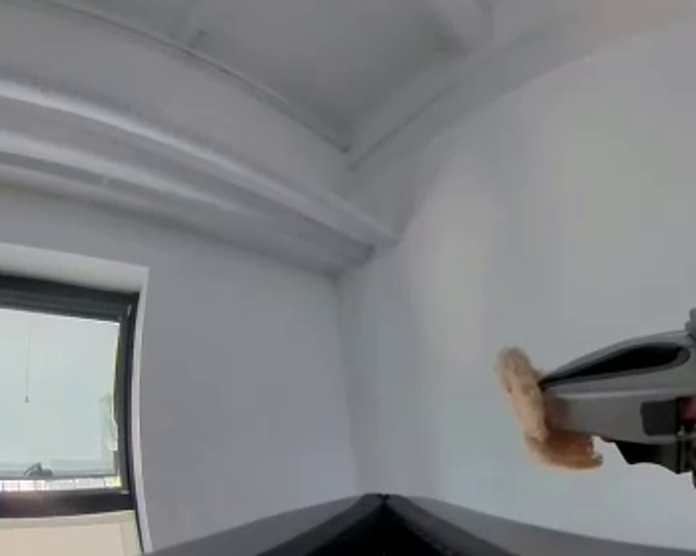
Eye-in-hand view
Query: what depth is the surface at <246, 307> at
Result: 141.1 cm
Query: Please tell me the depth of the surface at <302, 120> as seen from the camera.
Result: 218.6 cm
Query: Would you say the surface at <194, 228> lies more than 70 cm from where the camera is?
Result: yes
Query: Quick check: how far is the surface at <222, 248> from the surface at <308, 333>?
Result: 61.6 cm
